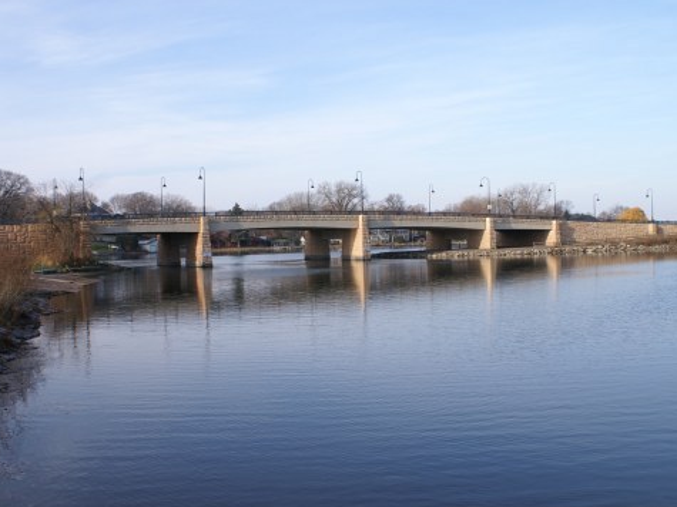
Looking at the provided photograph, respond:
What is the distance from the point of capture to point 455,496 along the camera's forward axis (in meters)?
11.2

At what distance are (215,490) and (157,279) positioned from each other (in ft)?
181

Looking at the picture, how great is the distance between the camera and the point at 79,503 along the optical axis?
1131 cm

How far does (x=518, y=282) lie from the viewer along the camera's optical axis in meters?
50.1

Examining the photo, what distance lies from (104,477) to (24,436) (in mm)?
3471

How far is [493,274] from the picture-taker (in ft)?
199

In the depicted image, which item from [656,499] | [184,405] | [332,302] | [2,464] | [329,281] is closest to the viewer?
[656,499]

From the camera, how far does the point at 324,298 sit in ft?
140

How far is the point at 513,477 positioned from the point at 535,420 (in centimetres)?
346

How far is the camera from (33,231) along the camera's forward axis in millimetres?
71677

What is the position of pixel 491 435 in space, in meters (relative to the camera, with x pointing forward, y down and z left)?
(14.20, 3.38, -2.83)

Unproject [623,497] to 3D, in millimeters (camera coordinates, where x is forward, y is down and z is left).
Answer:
(11025, 3502, -4081)

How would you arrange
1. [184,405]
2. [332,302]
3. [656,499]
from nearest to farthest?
[656,499] → [184,405] → [332,302]

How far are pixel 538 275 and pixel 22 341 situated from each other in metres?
40.0

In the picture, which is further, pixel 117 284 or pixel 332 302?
pixel 117 284

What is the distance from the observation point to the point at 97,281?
6243 centimetres

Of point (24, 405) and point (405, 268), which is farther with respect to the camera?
point (405, 268)

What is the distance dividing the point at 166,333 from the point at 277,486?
18268 mm

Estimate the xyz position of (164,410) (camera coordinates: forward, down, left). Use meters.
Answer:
(16.66, 3.48, 3.85)

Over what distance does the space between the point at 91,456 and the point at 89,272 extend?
61.8 m

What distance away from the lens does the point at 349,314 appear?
34194 mm

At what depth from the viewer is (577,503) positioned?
429 inches
